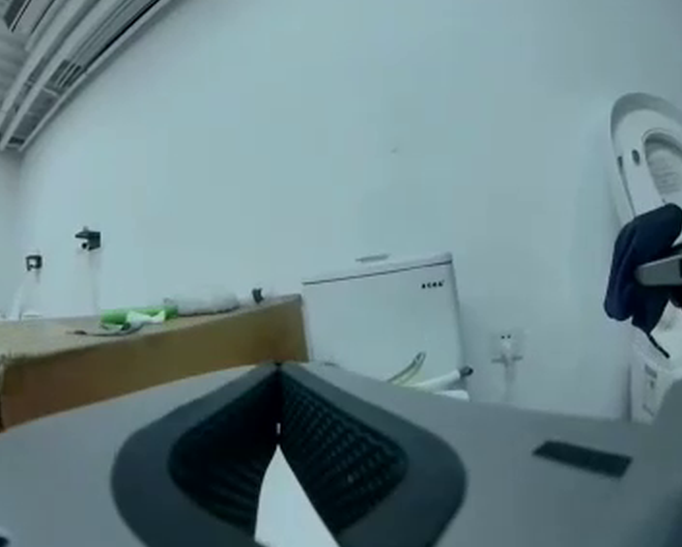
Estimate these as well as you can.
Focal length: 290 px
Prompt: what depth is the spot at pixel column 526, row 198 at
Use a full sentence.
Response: As far as I can tell, the spot at pixel column 526, row 198 is 0.749 m from the camera.

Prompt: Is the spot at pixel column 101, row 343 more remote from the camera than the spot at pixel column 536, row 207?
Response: no

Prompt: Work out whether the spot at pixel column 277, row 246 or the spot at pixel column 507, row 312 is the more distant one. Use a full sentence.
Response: Comparing the spot at pixel column 277, row 246 with the spot at pixel column 507, row 312, the object at greater depth is the spot at pixel column 277, row 246.

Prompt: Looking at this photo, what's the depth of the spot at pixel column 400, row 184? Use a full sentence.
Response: Measured from the camera, the spot at pixel column 400, row 184 is 0.846 m away.

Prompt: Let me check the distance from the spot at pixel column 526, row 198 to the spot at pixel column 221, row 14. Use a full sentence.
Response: The straight-line distance between the spot at pixel column 526, row 198 and the spot at pixel column 221, row 14 is 1.553 m.

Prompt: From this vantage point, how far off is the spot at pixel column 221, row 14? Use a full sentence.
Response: The distance between the camera and the spot at pixel column 221, row 14 comes out to 1.019 m.

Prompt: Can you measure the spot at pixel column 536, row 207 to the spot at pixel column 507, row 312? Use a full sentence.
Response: The direct distance between the spot at pixel column 536, row 207 and the spot at pixel column 507, row 312 works out to 0.285 m.

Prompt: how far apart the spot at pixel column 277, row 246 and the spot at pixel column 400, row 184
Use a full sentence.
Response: The real-world distance between the spot at pixel column 277, row 246 and the spot at pixel column 400, row 184 is approximately 0.448 m.

